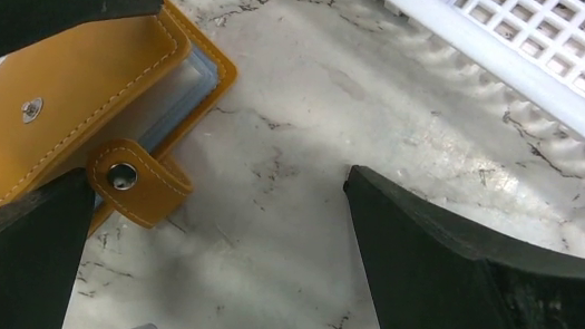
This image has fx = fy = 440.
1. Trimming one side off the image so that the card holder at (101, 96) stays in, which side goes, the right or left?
right
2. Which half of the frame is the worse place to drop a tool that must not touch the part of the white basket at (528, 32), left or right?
right
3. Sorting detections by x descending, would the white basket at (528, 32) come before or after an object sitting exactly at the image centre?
before
